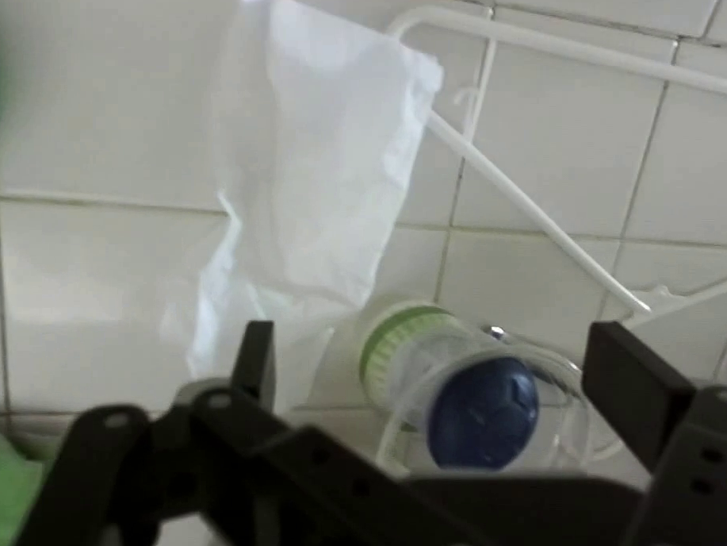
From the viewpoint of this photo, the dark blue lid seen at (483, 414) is 0.24 m away.
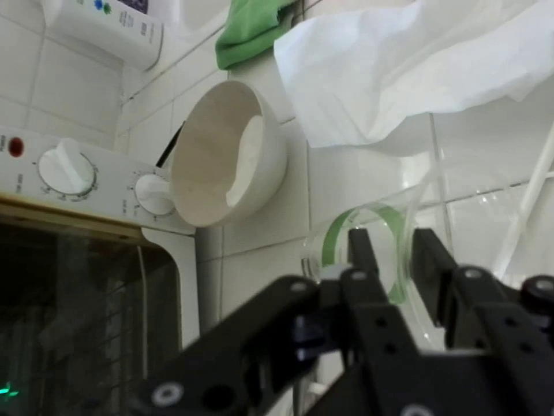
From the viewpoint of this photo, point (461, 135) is 0.27 m away.
